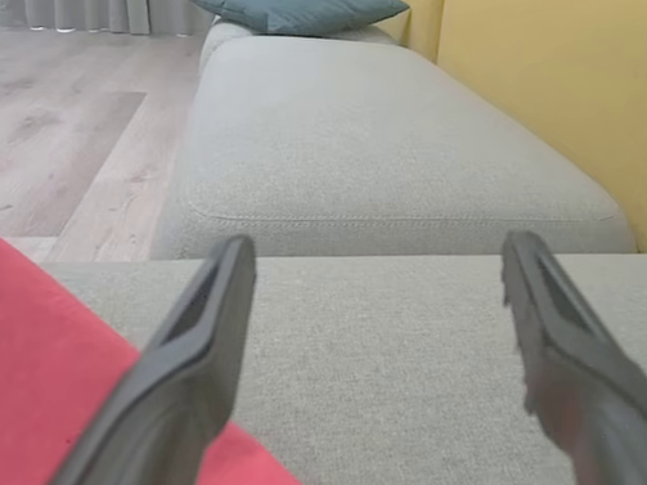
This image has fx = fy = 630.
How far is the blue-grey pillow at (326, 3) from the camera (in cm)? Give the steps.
Physical span ≈ 62.3 cm
Edge pixels: (194, 3), (407, 3)
Span in the image = 407 - 194 = 213 px
Distance from the camera = focal length × physical span / span in the image = 630 × 62.3 / 213 = 184.3 cm
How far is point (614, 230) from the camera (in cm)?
75.3
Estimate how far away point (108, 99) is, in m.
2.215
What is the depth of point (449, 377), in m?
0.355
